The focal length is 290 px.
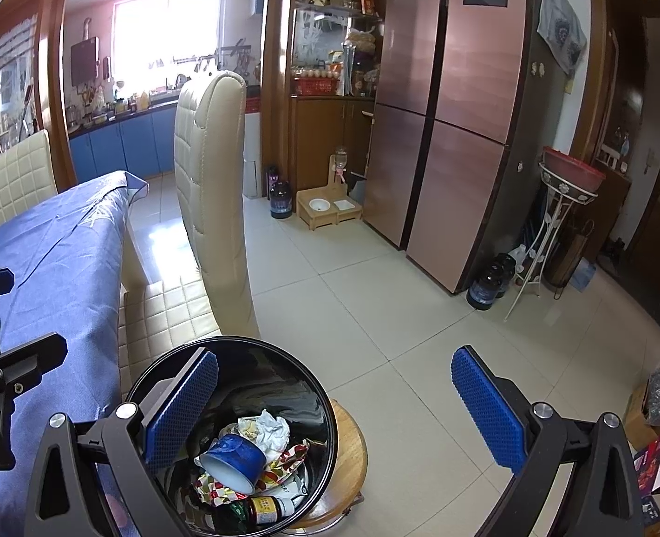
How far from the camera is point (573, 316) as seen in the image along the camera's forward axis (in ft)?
4.21

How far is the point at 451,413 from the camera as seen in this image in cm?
89.0

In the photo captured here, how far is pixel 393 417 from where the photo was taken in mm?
888

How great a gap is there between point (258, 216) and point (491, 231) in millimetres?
1452

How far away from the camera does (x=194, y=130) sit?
27.0cm

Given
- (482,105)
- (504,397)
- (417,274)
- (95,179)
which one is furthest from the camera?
(417,274)

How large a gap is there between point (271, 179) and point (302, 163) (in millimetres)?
316

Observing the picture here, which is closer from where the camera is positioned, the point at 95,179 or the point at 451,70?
the point at 95,179

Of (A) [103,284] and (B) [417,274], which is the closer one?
(A) [103,284]

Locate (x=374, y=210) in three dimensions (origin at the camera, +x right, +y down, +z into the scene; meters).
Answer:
(0.276, -0.359, 1.748)

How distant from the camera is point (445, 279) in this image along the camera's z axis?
1393 mm

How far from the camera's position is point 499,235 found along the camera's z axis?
1253 mm

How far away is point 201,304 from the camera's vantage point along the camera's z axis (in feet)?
2.17

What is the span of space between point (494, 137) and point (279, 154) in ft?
4.60

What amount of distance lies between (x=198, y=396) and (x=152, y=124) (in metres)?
3.30

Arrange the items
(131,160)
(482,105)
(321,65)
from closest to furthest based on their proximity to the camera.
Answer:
(482,105) < (321,65) < (131,160)

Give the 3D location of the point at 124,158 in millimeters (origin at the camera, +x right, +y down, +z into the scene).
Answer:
(-2226, -1194, 2347)

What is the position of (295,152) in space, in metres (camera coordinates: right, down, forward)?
(-0.218, -0.731, 1.704)

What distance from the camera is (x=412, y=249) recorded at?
1.56m

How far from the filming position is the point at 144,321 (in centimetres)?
59.9

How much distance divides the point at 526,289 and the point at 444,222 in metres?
0.77

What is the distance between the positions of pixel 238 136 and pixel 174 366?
0.27 metres

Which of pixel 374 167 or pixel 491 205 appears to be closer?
pixel 491 205
